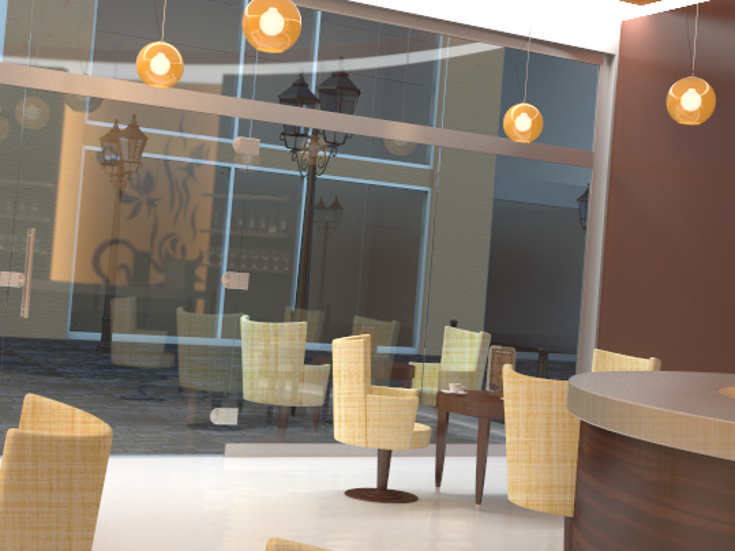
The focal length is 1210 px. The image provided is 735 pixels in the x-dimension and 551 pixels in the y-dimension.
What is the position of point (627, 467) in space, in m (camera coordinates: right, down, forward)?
(0.77, 0.57, 3.58)

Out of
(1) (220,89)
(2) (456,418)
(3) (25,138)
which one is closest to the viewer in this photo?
(3) (25,138)

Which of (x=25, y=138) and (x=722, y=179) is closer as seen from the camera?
(x=25, y=138)

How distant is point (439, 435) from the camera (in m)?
8.11

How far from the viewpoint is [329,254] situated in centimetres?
931

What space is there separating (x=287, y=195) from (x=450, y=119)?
1577 mm

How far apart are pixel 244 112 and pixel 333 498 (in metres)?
2.99

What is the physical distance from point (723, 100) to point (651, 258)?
1433 millimetres

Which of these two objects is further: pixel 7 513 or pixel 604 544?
pixel 604 544

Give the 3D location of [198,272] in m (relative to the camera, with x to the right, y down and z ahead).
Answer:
(-1.23, -0.03, 8.82)

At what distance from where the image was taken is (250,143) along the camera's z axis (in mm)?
8967

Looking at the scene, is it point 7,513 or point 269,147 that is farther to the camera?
point 269,147

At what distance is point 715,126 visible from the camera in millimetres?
9304

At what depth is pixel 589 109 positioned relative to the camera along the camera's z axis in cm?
1041

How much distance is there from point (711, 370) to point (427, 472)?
2306mm

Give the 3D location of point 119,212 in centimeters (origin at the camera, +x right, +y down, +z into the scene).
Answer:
(-174, -45, 854)

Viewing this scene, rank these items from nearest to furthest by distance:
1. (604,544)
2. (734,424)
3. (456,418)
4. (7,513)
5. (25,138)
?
(7,513) < (734,424) < (604,544) < (25,138) < (456,418)

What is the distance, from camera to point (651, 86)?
10016 millimetres

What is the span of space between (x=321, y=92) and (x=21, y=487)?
686cm

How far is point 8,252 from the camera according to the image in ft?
26.9

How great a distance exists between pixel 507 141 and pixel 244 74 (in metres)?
2.37

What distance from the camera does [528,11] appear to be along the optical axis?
9.98 meters

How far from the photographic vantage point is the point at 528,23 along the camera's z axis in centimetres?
998
